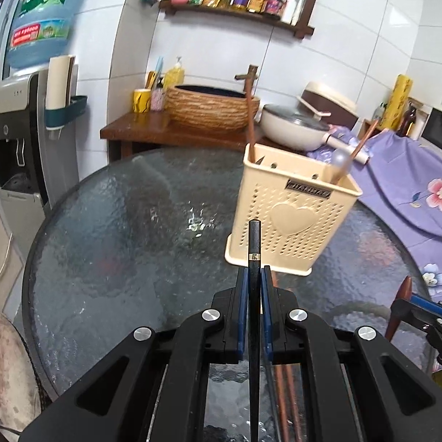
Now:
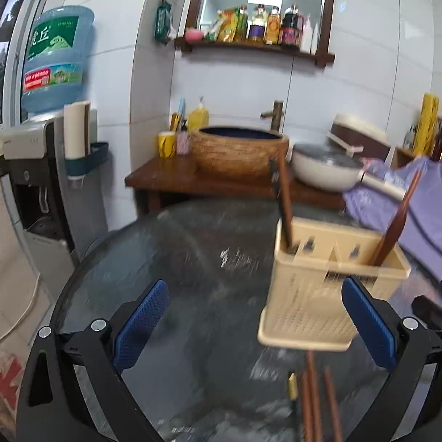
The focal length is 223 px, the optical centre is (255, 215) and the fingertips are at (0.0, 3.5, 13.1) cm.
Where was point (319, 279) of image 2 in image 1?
[281, 186]
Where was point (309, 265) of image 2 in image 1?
[272, 171]
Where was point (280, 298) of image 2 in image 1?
[246, 208]
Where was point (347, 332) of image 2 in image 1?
[307, 257]
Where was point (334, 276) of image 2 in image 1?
[294, 185]
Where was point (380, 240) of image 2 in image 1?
[336, 169]
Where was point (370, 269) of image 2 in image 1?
[326, 184]
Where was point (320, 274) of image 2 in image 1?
[282, 179]
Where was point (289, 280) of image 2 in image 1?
[254, 187]
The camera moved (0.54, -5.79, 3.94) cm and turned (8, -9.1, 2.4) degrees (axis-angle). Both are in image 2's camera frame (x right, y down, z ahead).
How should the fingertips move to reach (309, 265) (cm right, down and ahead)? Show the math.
In image 1: (272, 171)
Lens distortion: small
Without the rotation = (272, 171) rotated by (-8, 9.1, -2.4) degrees = (307, 201)
Disparity in y = 201 - 265 = -64 px
Pixels from centre = 201 - 215 = -14 px
Depth = (focal length * move down - pixels from centre * move ahead) / disparity = (223 * (-5.79) - (-14) * 3.94) / (-64) = (-1291.17 - (-55.16)) / (-64) = -1236.01 / (-64) = 19.3 cm
Right of the camera ~ 4.8 cm
Down from the camera ~ 4.5 cm
Offset = (right, down, depth) - fingertips = (4.8, 4.5, 19.3) - (0.0, 3.5, 13.1) = (4.8, 1.0, 6.2) cm
If I closed now, would that point be between the fingertips? no
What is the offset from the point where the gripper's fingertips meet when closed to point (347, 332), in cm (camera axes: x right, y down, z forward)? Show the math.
In image 1: (307, 257)
Lens distortion: too large to triangulate
Depth ~ 23.5 cm
Right of the camera ~ 11.7 cm
Down from the camera ~ 14.8 cm
Offset = (right, down, depth) - fingertips = (11.7, 14.8, 23.5) - (0.0, 3.5, 13.1) = (11.7, 11.3, 10.4) cm
If I closed now, would that point be between the fingertips? no
